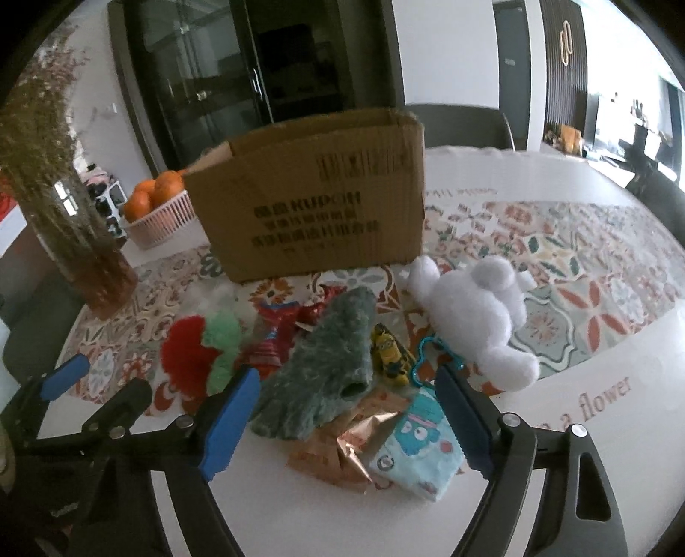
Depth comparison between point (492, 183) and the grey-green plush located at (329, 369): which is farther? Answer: Between the grey-green plush located at (329, 369) and point (492, 183), the one that lies farther from the camera is point (492, 183).
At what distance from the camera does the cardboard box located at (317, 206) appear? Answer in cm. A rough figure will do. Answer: The cardboard box located at (317, 206) appears at a camera distance of 24 centimetres.
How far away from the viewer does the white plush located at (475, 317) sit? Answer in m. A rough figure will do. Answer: The depth of the white plush located at (475, 317) is 0.18 metres.
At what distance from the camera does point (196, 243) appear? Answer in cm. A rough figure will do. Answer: Point (196, 243) is at a depth of 41 centimetres.
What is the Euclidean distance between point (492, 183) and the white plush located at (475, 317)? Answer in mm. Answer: Measured point to point, point (492, 183) and the white plush located at (475, 317) are 378 millimetres apart.
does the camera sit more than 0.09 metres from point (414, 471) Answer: Yes
